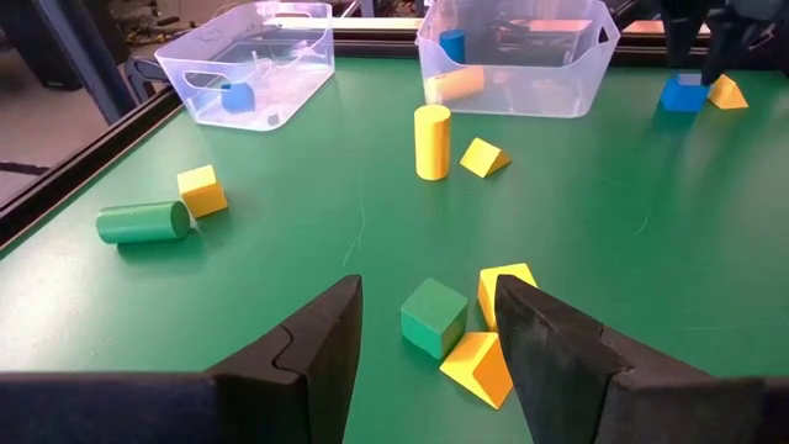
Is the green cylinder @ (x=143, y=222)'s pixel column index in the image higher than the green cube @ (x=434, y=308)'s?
no
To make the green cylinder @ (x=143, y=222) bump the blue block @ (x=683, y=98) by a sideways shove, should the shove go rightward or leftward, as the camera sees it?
rightward
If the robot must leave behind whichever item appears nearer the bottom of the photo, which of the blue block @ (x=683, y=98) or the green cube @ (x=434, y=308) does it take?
the blue block
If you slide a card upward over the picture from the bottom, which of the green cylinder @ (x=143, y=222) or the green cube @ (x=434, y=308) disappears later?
the green cylinder
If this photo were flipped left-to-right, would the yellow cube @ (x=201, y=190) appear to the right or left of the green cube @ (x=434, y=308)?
right
